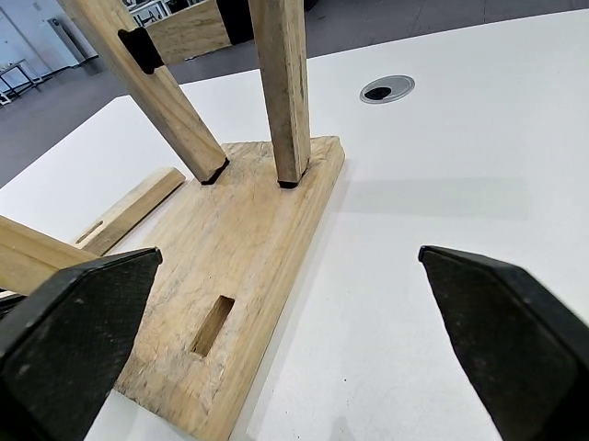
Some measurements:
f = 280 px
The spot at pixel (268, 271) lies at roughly 17 cm from the camera.
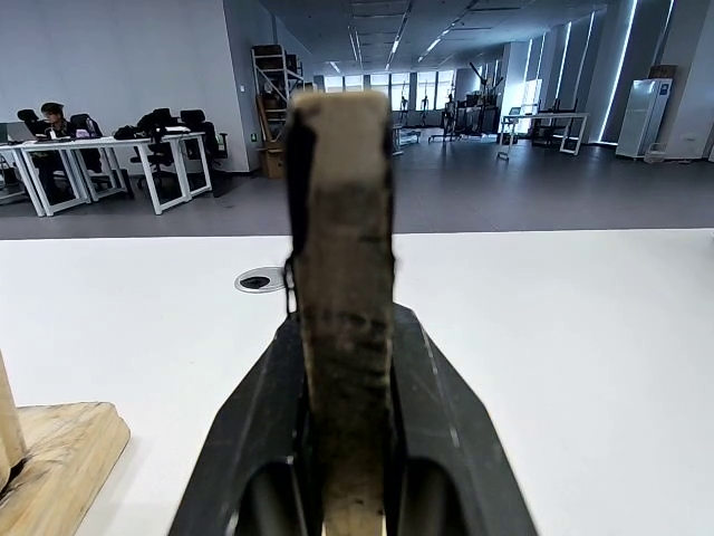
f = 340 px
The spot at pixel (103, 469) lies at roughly 13 cm from the camera.
